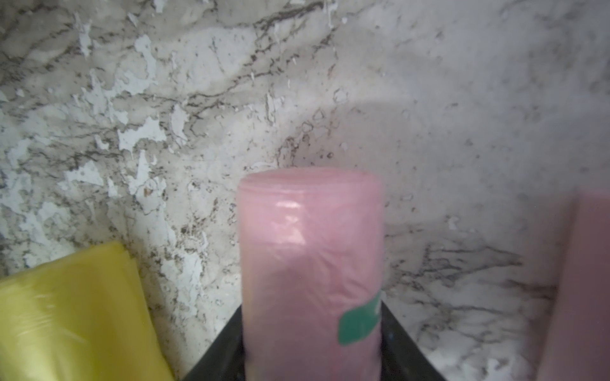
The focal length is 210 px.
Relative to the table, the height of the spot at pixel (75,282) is 2.9 centimeters.
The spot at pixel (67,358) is 3.5 centimeters above the table.
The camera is 9.8 centimeters above the table.
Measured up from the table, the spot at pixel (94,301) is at 2.6 centimeters.
